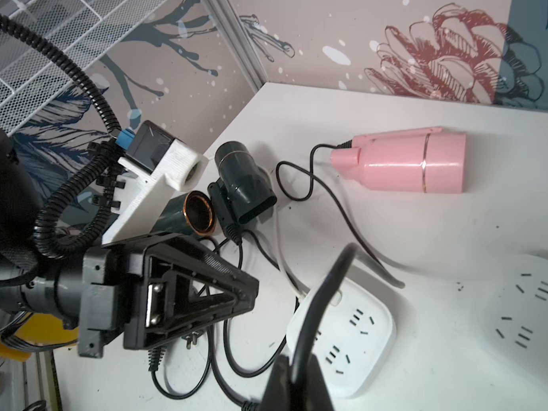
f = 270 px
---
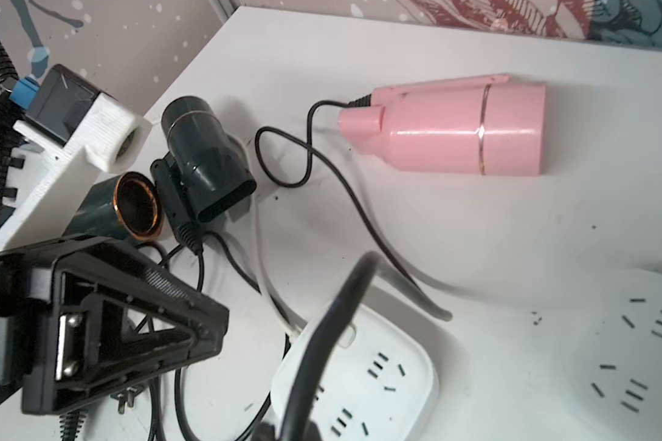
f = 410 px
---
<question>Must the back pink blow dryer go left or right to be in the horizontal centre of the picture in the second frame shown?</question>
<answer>Left.</answer>
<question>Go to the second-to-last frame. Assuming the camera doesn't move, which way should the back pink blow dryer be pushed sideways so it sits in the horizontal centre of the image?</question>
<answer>Left.</answer>
